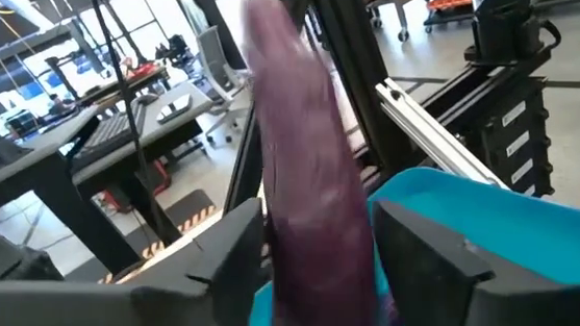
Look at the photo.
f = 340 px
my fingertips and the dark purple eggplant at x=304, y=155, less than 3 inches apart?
Yep

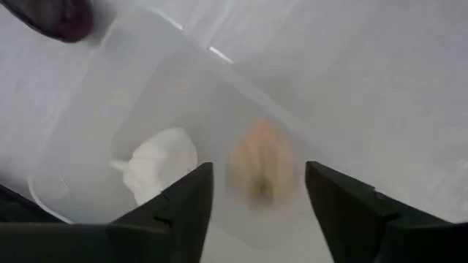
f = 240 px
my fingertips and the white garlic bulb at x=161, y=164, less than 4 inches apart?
Yep

